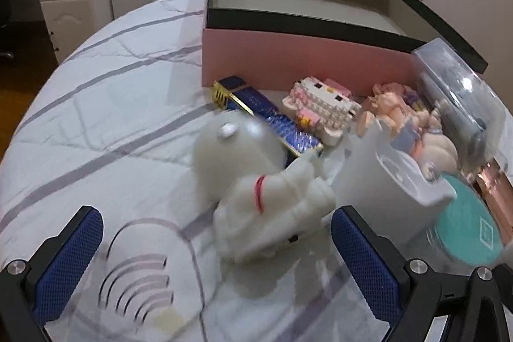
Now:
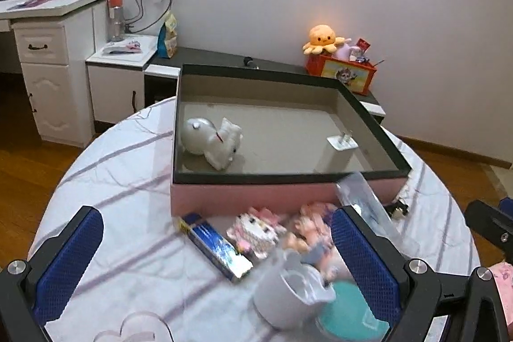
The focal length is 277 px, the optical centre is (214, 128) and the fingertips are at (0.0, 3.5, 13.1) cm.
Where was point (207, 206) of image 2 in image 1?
[252, 72]
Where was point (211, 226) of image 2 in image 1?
[259, 93]
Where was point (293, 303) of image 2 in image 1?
[402, 202]
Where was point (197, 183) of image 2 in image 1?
[238, 28]
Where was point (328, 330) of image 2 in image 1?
[445, 248]
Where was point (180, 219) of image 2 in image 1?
[216, 84]
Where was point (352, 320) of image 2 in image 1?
[469, 234]
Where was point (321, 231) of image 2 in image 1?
[406, 112]
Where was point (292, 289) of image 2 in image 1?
[397, 180]
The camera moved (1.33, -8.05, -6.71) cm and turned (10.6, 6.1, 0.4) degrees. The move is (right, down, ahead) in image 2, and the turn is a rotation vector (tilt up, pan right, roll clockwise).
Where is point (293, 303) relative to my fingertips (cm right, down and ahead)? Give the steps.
Same point in image 1: (402, 202)
Lens distortion: too large to triangulate
Depth: about 16.1 cm
Right of the camera: about 5.6 cm
Down from the camera: about 12.4 cm
Offset = (right, down, depth) - fingertips = (5.6, 12.4, 16.1) - (0.0, 3.5, 13.1) = (5.6, 8.9, 3.0) cm
Between the fingers? no
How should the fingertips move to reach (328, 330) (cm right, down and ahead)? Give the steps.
Same point in image 1: (445, 248)
Lens distortion: too large to triangulate
Depth: about 15.0 cm
Right of the camera: about 8.4 cm
Down from the camera: about 14.9 cm
Offset = (right, down, depth) - fingertips = (8.4, 14.9, 15.0) - (0.0, 3.5, 13.1) = (8.4, 11.4, 1.9) cm
Between the fingers? no
